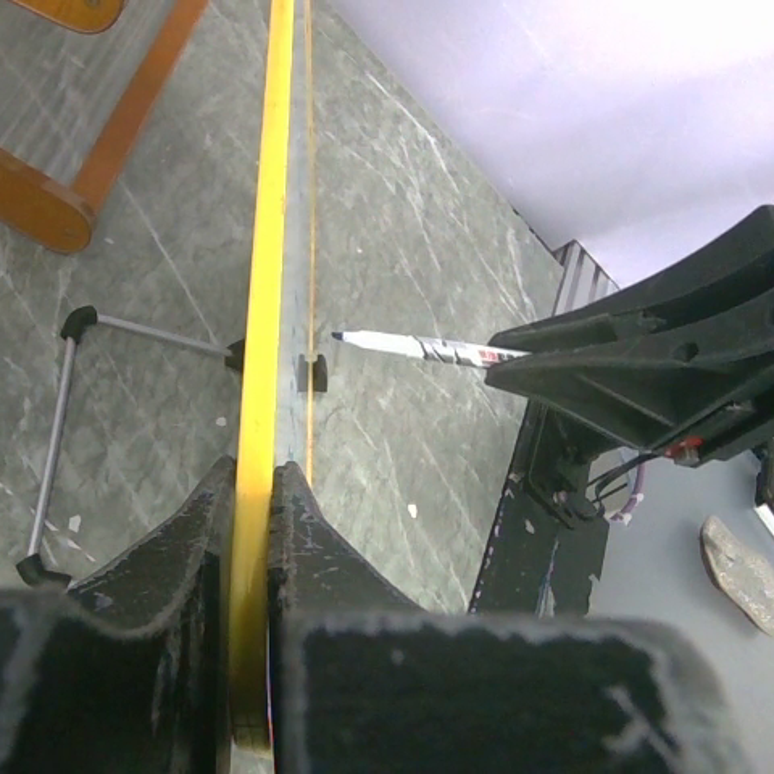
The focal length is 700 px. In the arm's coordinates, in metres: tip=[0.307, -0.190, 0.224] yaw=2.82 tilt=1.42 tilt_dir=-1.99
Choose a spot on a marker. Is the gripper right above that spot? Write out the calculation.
Marker: pixel (439, 350)
Going straight down, the gripper lands at: (1, 620)
Gap right in the image ≈ 0.127 m
Gap up in the image ≈ 0.107 m
Image right, in the arm's axes = (cos(yaw), sin(yaw)) = (cos(2.82), sin(2.82)) = (-0.949, 0.316)
Image up, in the arm's axes = (-sin(yaw), cos(yaw)) = (-0.316, -0.949)
Move = gap right × image right + gap up × image up = 0.127 × (-0.949, 0.316) + 0.107 × (-0.316, -0.949) = (-0.154, -0.061) m
Goal = tip + move = (0.307, -0.190) + (-0.154, -0.061) = (0.153, -0.251) m
Length of the move = √((-0.154)² + (-0.061)²) = 0.166 m
Lined up (within 0.02 m)? 0.166 ≥ 0.02, so no
